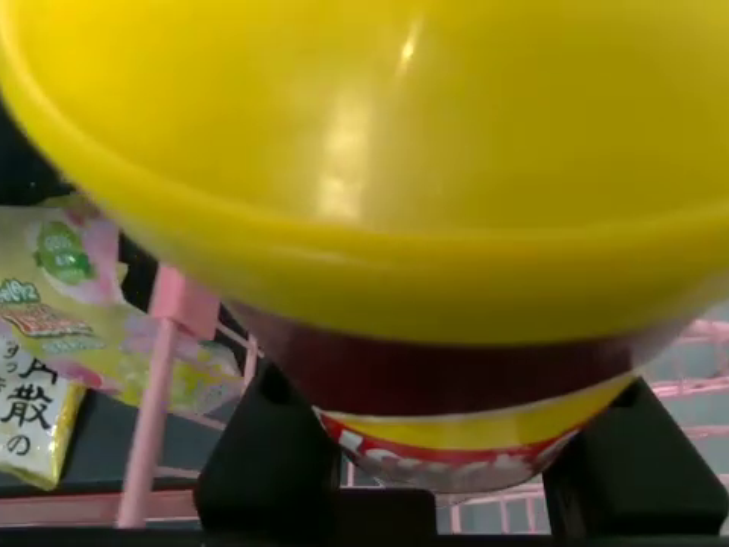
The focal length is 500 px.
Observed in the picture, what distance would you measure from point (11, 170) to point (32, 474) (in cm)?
29.2

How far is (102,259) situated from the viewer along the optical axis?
0.25 m

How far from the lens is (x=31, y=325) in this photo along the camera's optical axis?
13.01 inches

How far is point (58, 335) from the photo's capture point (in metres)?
0.33

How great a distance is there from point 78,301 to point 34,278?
3.1 cm

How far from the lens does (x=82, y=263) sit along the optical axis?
25.9cm

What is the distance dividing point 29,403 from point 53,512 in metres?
0.09

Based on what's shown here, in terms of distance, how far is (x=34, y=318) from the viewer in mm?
314

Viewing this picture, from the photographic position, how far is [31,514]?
1.370 feet

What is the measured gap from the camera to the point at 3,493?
41.8 cm

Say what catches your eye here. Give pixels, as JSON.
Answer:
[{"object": "yellow lid", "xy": [422, 137]}]

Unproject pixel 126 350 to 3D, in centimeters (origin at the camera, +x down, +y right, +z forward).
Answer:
(4.8, -14.7, 31.7)

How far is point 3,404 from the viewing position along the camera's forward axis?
42.6cm

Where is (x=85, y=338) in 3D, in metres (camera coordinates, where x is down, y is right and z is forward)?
(0.041, -0.175, 0.322)
